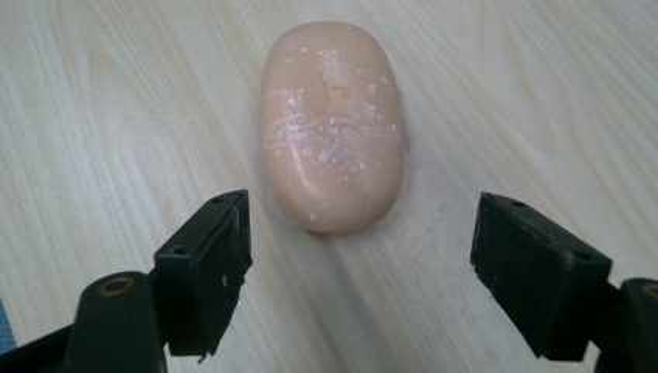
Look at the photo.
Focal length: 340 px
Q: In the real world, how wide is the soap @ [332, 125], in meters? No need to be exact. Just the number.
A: 0.06
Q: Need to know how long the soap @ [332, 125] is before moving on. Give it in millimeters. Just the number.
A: 89
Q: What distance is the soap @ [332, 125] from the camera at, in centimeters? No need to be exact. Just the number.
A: 13
